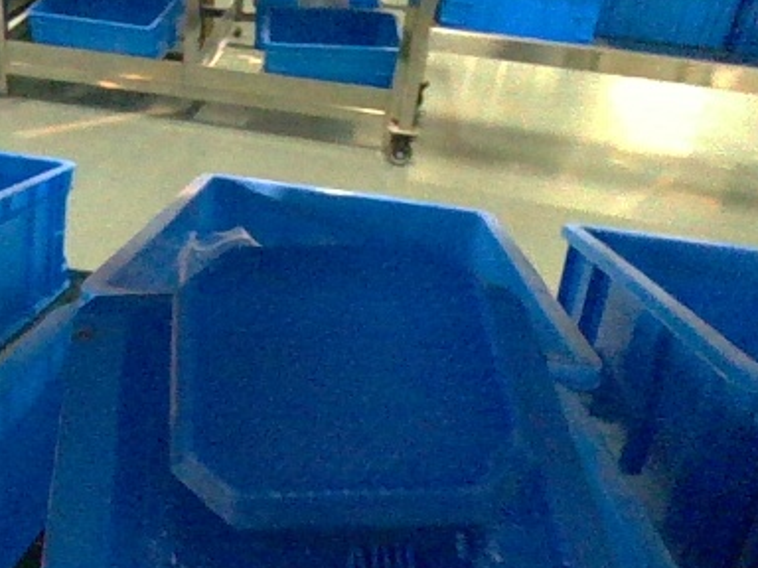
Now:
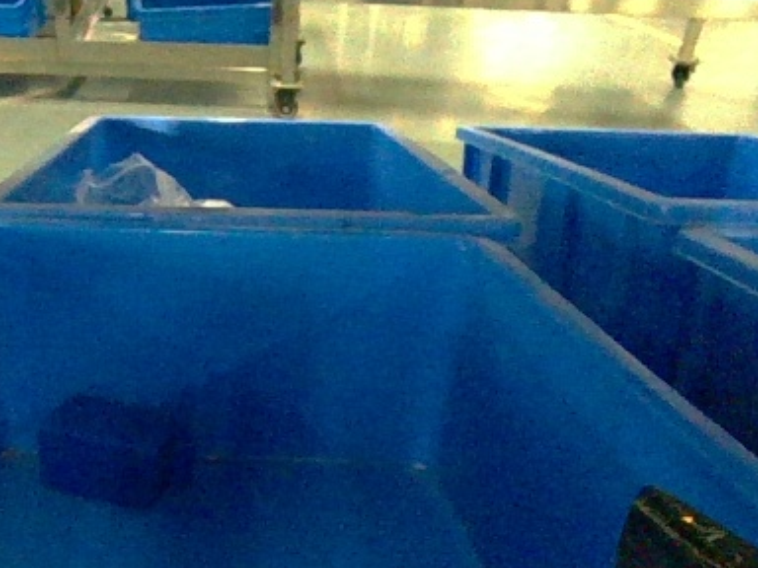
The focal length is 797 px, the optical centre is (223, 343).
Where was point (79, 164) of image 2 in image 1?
[186, 226]
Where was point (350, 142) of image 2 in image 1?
[451, 235]
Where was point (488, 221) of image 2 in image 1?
[570, 368]
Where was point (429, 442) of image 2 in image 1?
out of view
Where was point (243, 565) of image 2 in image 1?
out of view
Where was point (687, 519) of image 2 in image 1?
on the gripper
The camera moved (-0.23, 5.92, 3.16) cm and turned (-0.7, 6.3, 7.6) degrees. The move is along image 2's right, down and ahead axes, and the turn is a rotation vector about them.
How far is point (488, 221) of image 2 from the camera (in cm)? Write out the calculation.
Same point in image 1: (570, 368)
Lens distortion: small
Without the rotation = (570, 368) rotated by (0.7, -6.3, -7.6) degrees = (470, 319)
Disparity in y = 319 - 221 = 98 px
Pixels from centre = 319 - 343 = -24 px
Depth = (focal length * move down - pixels from centre * move ahead) / disparity = (797 * 5.92 - (-24) * 3.16) / 98 = (4718.24 - (-75.84)) / 98 = 4794.08 / 98 = 48.9 cm
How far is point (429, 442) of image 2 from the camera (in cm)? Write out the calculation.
Same point in image 1: out of view, so can't triangulate
Estimated depth ~ 50.9 cm
